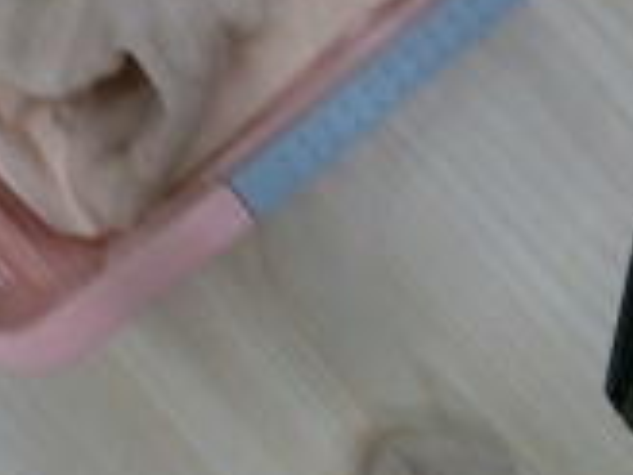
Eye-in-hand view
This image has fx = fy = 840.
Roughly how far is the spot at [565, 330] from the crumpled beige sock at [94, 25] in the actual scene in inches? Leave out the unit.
6.8
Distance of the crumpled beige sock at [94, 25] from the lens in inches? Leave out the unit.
8.3
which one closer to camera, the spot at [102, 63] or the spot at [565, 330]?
spot at [102, 63]
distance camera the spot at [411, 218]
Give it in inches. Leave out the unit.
10.8
